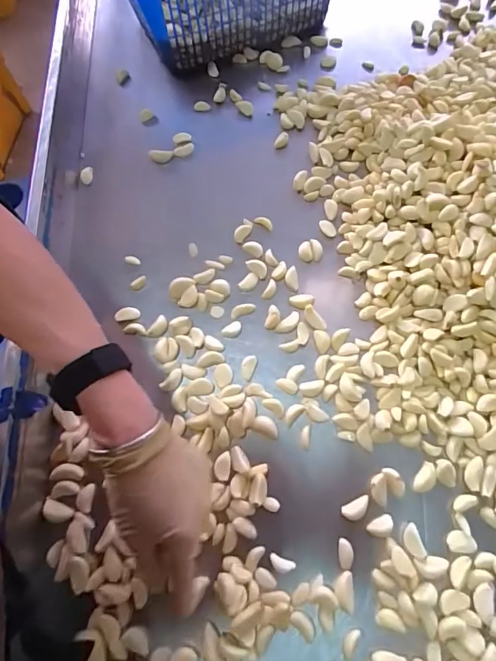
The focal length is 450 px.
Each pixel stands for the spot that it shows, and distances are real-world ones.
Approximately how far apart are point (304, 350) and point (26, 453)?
0.951 feet

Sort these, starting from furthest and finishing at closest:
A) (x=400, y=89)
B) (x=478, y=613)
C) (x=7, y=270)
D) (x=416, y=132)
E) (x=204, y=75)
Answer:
(x=204, y=75) > (x=400, y=89) > (x=416, y=132) > (x=478, y=613) > (x=7, y=270)

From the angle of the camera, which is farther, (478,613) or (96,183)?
(96,183)

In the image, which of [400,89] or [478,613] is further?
[400,89]

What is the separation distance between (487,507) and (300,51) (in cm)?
64.0

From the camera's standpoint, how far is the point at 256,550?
443 millimetres

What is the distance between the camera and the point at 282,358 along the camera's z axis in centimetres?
49.7

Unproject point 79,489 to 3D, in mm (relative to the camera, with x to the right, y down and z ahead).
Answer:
(-154, 140, 465)

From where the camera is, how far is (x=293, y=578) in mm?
433

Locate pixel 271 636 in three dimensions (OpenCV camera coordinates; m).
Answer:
(0.022, 0.243, 0.421)

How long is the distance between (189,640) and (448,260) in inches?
16.78

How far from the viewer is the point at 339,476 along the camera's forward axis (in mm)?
457

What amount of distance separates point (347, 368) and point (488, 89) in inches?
16.85

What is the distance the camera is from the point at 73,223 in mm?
563

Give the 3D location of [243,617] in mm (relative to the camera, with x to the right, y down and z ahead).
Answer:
(-1, 224, 413)

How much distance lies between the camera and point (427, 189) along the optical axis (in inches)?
19.55

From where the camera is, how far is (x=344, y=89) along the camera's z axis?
0.583 meters

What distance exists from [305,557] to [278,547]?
2.5 cm

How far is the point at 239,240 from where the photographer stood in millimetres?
534

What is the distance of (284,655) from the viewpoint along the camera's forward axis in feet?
1.383

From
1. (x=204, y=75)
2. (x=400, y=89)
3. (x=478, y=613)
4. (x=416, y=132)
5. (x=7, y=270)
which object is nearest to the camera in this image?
(x=7, y=270)

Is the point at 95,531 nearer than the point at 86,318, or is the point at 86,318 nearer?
the point at 86,318

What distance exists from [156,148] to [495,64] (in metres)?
0.489
